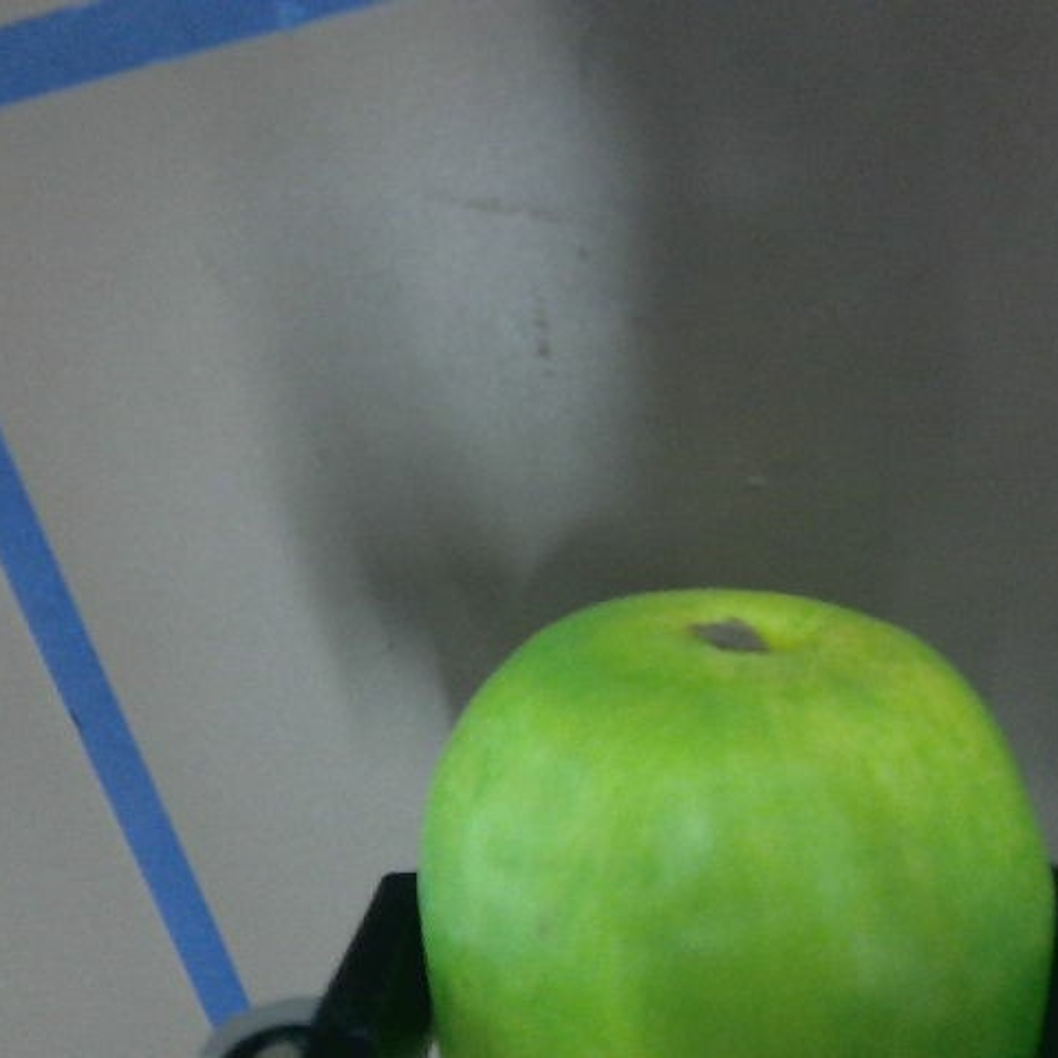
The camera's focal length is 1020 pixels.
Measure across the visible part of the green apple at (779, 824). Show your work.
Physical size ~ 8.0 cm
Edge pixels: (424, 824), (1037, 824)
Apparent size = 1037 - 424 = 613 px
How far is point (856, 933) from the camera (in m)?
0.110
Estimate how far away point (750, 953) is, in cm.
10.9
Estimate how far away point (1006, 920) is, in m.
0.120
